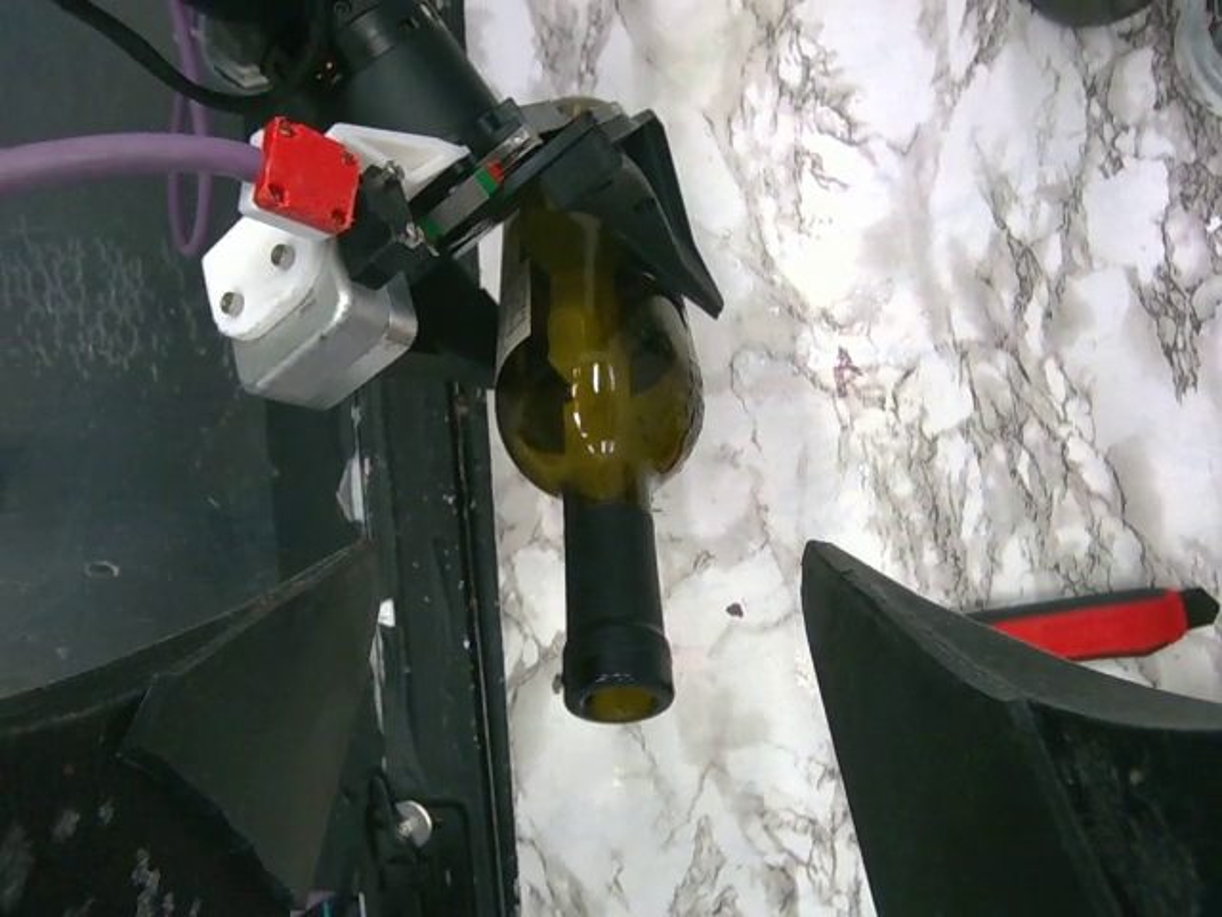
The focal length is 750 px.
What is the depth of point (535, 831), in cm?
44.7
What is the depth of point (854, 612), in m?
0.12
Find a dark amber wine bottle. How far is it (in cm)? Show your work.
Pixel: (600, 396)
Opposite edges: (510, 453), (680, 463)
Span in pixels = √((680 − 510)² + (463 − 453)²) = 170 px
True span ≈ 5.8 cm
Depth = focal length × true span / span in pixels = 750 × 5.8 / 170 = 25.6 cm
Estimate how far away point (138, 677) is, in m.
0.09
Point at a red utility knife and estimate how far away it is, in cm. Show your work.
Pixel: (1135, 621)
Opposite edges: (1092, 596), (1098, 657)
Span in pixels = √((1098 − 1092)² + (657 − 596)²) = 61 px
True span ≈ 3.0 cm
Depth = focal length × true span / span in pixels = 750 × 3.0 / 61 = 36.9 cm
